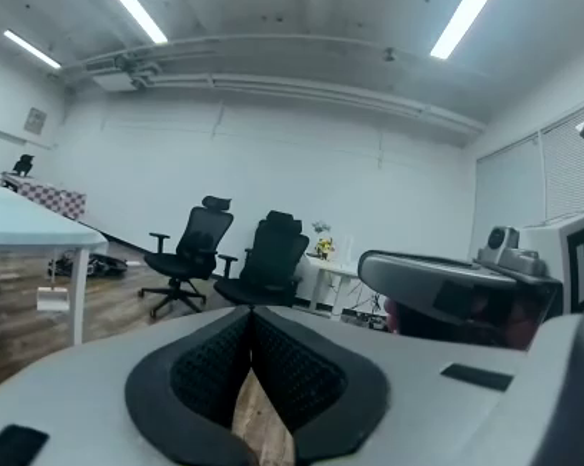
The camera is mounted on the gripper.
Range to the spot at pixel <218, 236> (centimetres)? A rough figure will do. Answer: 202 centimetres.
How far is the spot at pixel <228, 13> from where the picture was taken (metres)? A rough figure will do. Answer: 1.89 metres.
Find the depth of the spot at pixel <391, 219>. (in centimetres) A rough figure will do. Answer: 282 centimetres.
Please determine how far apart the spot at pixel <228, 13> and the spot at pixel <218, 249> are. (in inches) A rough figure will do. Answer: 130 inches.
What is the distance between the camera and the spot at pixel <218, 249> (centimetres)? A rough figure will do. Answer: 287 centimetres.
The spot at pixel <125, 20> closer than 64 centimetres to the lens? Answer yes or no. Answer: No.
